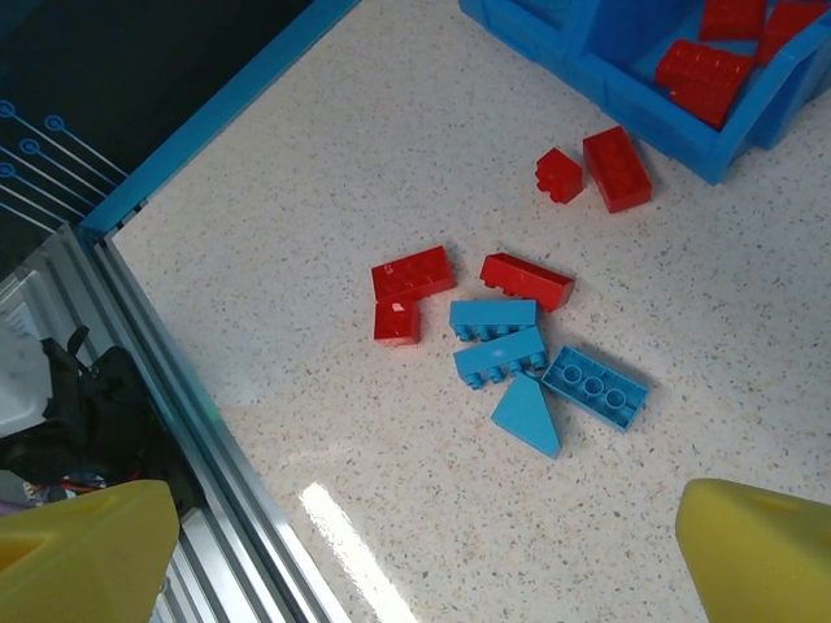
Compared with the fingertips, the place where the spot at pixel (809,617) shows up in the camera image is lower.
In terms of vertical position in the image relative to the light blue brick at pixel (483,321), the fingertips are further down.
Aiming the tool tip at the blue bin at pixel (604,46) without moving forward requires 146 millimetres to the right and 88 millimetres up.
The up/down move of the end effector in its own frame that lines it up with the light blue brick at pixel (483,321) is 96 millimetres down.
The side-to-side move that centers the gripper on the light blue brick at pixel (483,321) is 46 millimetres to the right.
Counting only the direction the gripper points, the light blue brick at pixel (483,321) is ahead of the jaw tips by 265 millimetres.
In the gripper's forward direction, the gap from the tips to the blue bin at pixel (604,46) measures 390 millimetres.
